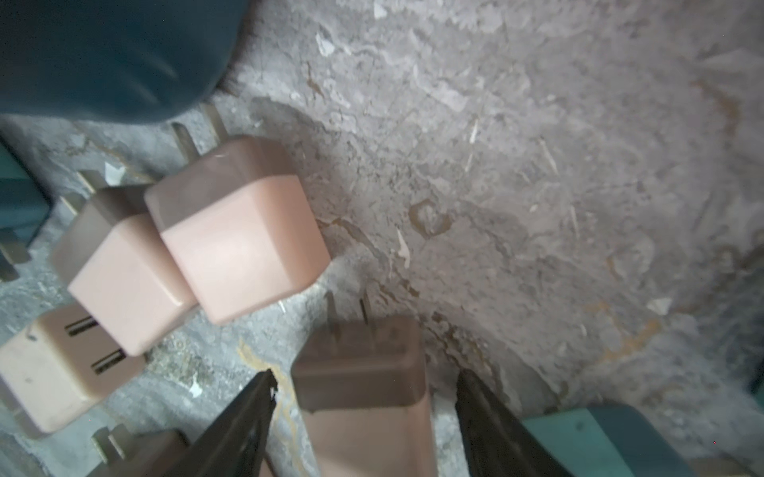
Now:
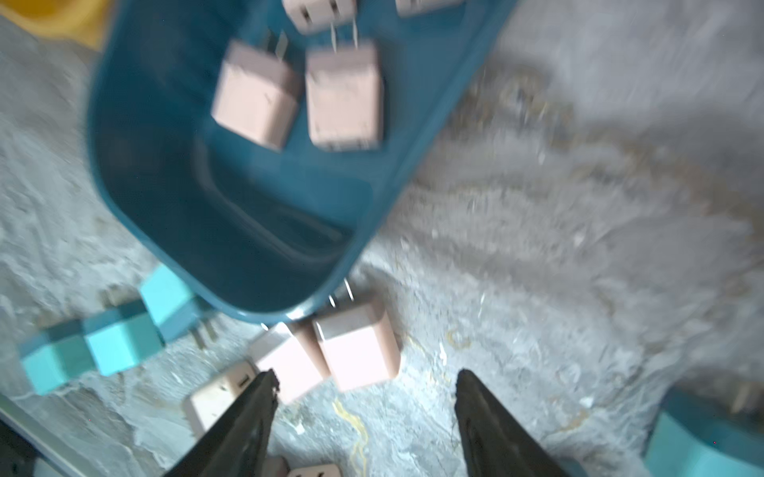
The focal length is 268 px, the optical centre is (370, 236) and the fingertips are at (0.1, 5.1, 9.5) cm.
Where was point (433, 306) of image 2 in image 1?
[383, 162]
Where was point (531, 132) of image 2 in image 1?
out of view
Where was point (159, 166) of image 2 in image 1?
out of view
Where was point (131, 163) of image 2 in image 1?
out of view
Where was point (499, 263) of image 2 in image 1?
[507, 55]
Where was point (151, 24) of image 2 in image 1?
out of view
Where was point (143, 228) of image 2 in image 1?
out of view
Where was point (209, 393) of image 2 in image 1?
[15, 348]
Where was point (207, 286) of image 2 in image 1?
out of view
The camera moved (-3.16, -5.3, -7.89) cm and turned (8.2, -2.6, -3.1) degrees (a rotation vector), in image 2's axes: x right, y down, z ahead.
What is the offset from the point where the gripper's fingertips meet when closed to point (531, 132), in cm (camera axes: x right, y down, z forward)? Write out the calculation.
In image 1: out of view, so can't triangulate
Depth by eye ~ 15.7 cm
Right of the camera ~ 9.5 cm
Down from the camera ~ -5.7 cm
From the fingertips = (right, down, depth) - fingertips = (9.5, -5.7, 15.7) - (0.1, 5.1, 9.5) = (9.4, -10.8, 6.2) cm
Would the fingertips close on that exact spot? no
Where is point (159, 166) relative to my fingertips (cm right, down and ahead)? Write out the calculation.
In image 1: out of view, so can't triangulate
Depth by eye ~ 17.7 cm
Right of the camera ~ -13.9 cm
Down from the camera ~ -4.3 cm
From the fingertips = (right, down, depth) - fingertips = (-13.9, -4.3, 17.7) - (0.1, 5.1, 9.5) = (-14.0, -9.4, 8.2) cm
Would the fingertips close on that exact spot? no
